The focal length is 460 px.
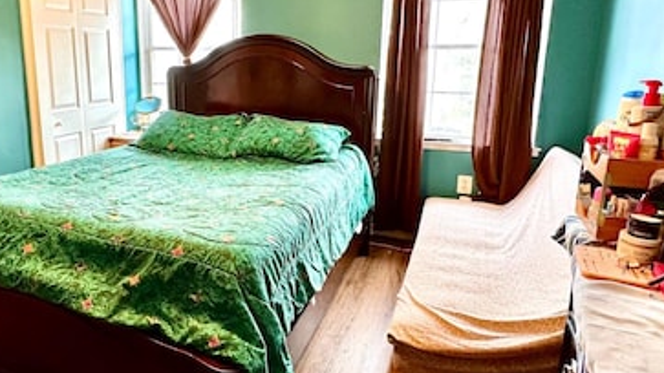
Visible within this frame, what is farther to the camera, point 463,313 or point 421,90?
point 421,90

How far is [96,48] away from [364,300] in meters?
2.72

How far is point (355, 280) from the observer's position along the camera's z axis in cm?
300

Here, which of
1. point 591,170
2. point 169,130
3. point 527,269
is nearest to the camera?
point 591,170

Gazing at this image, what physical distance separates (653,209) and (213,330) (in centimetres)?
119

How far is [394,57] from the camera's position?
3.26m

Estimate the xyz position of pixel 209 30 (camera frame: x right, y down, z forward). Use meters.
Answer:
(-1.04, -1.32, 3.64)

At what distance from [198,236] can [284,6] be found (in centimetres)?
251

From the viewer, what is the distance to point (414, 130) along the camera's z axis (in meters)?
3.34

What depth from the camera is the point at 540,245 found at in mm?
2413

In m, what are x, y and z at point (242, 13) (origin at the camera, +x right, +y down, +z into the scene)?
(-0.73, -1.39, 3.51)

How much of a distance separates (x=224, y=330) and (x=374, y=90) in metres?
2.21

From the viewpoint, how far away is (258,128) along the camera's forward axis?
2.91m

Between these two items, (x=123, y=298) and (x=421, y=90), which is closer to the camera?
(x=123, y=298)

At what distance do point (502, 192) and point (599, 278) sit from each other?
2154 mm

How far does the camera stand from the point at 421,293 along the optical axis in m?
2.07

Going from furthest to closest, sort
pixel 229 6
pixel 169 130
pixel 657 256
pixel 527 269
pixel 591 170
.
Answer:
pixel 229 6, pixel 169 130, pixel 527 269, pixel 591 170, pixel 657 256

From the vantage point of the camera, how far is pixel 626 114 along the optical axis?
1.46 metres

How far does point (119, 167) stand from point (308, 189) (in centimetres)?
109

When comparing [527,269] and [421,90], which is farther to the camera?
[421,90]

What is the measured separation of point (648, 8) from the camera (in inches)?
94.4

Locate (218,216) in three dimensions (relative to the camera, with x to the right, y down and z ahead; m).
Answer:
(-0.44, 0.11, 1.71)

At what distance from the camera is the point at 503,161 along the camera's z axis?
3260mm
